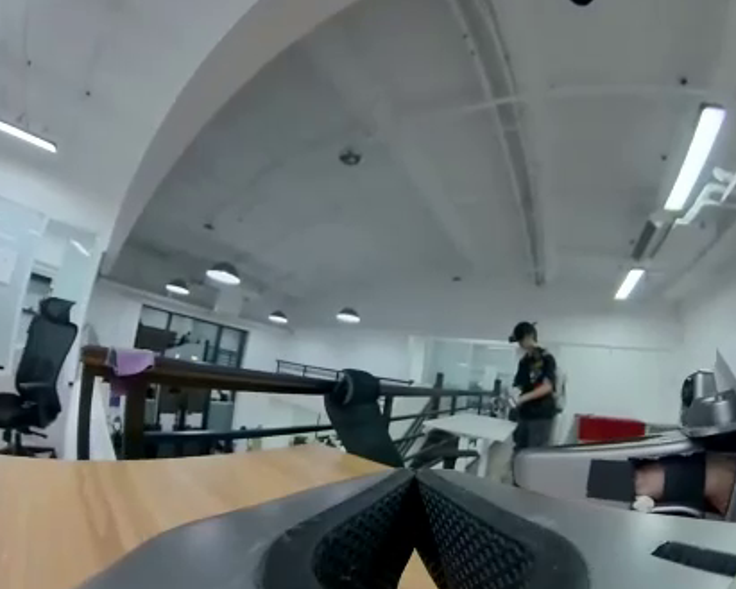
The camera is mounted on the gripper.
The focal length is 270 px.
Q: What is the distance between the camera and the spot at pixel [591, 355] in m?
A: 4.07 m.
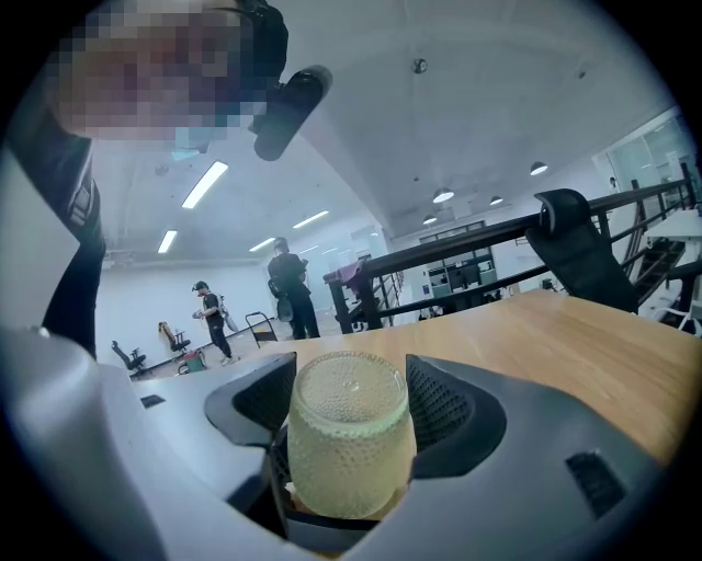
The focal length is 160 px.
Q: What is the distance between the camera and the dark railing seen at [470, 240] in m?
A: 0.57 m.
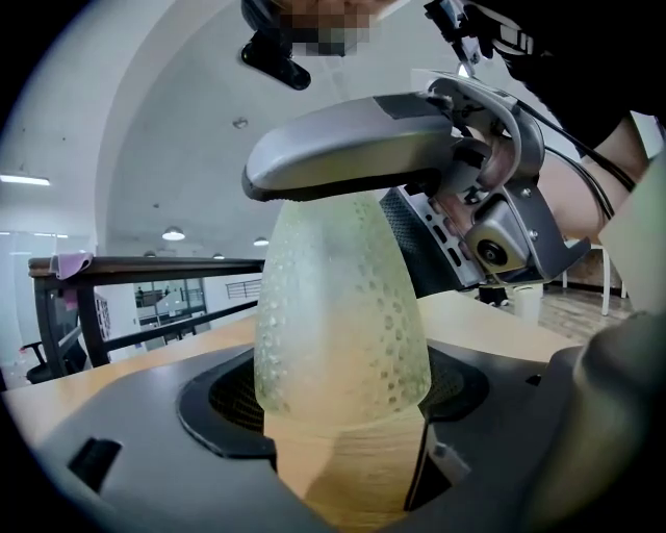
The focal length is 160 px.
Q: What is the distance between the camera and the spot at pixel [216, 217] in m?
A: 3.87 m.
